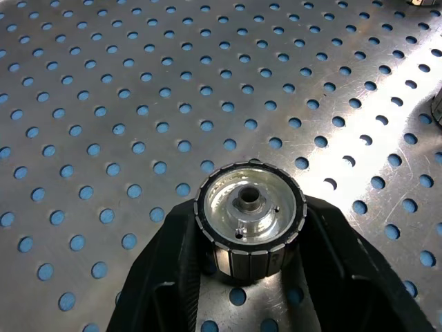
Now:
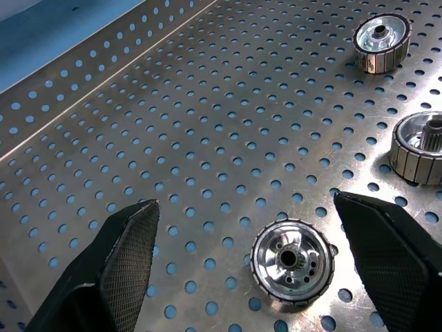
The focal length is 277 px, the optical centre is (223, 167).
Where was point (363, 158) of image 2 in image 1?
[400, 103]
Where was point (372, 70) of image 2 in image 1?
[418, 1]
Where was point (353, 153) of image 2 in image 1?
[389, 97]
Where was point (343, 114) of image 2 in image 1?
[379, 49]
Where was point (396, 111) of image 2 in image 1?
[440, 54]
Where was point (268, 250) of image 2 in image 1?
moved
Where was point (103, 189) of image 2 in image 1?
[65, 107]
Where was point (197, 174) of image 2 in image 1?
[195, 100]
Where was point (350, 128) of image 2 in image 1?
[387, 66]
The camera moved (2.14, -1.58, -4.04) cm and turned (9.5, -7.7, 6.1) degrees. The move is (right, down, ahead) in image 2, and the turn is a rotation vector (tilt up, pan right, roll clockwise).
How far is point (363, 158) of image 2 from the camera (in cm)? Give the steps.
Match in image 1: (400, 103)
Lens distortion: small
Without the rotation = (400, 103) rotated by (-9.5, 7.7, -6.1) degrees = (445, 124)
Disparity in x = 445 - 363 = 82 px
Pixels from centre = 445 - 223 = 222 px
Depth = (focal length * move right - pixels from centre * move ahead) / disparity = (277 * 2.14 - 222 * (-4.04)) / 82 = (592.78 - (-896.88)) / 82 = 1489.66 / 82 = 18.2 cm
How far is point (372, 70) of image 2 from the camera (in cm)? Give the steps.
Match in image 1: (418, 1)
Lens distortion: small
Without the rotation = (418, 1) rotated by (-9.5, 7.7, -6.1) degrees = (440, 24)
Disparity in x = 440 - 372 = 68 px
Pixels from centre = 440 - 223 = 217 px
Depth = (focal length * move right - pixels from centre * move ahead) / disparity = (277 * 2.14 - 217 * (-4.04)) / 68 = (592.78 - (-876.68)) / 68 = 1469.46 / 68 = 21.6 cm
